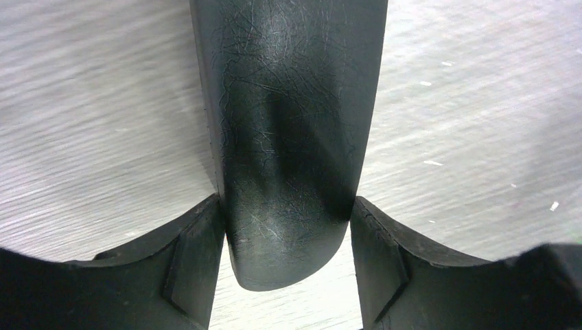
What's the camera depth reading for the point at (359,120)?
Approximately 0.110 metres.
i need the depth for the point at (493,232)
Approximately 0.219 metres.
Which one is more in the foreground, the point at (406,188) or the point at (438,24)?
The point at (438,24).
